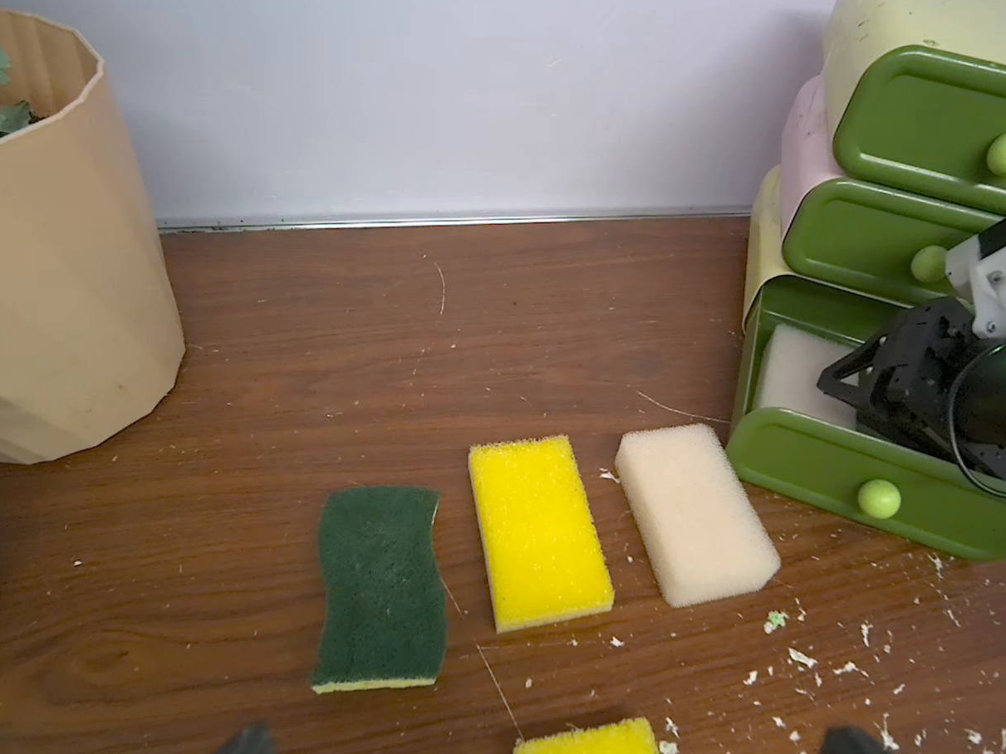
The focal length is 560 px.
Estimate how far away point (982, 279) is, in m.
0.325
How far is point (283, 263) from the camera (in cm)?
50.1
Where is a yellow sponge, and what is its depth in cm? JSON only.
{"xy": [540, 539], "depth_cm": 34.1}
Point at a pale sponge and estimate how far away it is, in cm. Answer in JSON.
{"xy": [712, 553], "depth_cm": 34.4}
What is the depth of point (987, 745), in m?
0.316
